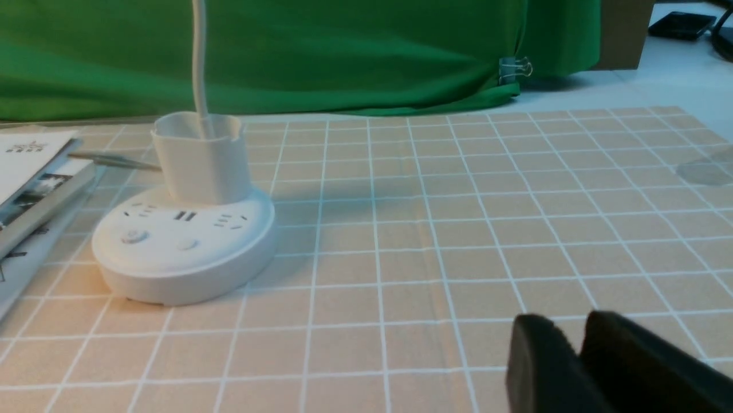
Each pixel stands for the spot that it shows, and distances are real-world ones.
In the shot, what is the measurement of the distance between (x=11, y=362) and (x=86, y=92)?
36.9 cm

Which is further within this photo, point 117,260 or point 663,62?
point 663,62

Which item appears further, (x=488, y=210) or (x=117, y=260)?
(x=488, y=210)

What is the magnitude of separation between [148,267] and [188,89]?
1.046ft

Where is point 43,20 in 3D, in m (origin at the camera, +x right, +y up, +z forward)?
(-0.362, 0.212, 0.563)

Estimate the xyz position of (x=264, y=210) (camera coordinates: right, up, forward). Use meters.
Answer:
(-0.088, 0.004, 0.405)

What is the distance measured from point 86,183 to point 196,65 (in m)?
0.195

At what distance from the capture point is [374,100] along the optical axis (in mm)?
630

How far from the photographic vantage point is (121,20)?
0.567m

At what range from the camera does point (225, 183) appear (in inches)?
15.75

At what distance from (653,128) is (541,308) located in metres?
0.348

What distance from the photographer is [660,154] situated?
21.11 inches

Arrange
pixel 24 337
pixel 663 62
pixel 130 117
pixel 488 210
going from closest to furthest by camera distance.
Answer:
pixel 24 337 → pixel 488 210 → pixel 130 117 → pixel 663 62

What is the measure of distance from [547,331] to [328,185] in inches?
15.82

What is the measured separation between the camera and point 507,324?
0.340 meters

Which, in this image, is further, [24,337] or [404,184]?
[404,184]

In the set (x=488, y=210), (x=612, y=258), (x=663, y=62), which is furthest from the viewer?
(x=663, y=62)

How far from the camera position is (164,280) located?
1.136 feet

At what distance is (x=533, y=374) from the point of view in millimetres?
89

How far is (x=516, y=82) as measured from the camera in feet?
2.084

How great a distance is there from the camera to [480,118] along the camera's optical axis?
2.024ft

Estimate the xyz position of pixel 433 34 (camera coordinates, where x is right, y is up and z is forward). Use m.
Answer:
(0.065, 0.211, 0.606)

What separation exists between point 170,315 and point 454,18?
0.445 meters
